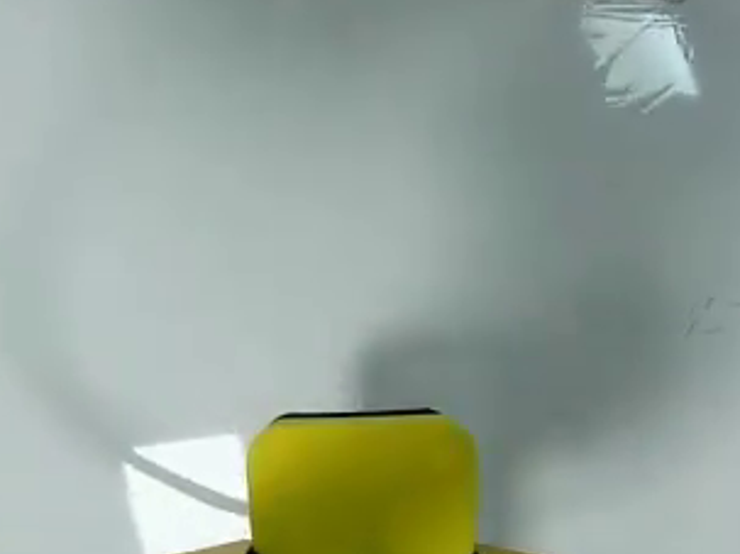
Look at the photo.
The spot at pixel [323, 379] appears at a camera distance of 6.9 inches.
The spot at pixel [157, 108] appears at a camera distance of 7.5 inches.
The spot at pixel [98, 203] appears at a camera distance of 7.3 inches.
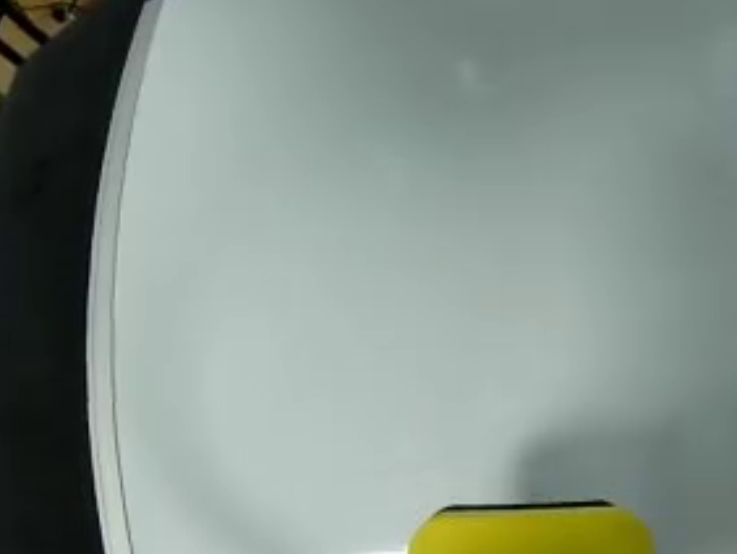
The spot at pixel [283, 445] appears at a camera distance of 7.3 inches.
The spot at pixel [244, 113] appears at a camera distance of 9.5 inches.
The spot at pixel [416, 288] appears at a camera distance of 7.3 inches.
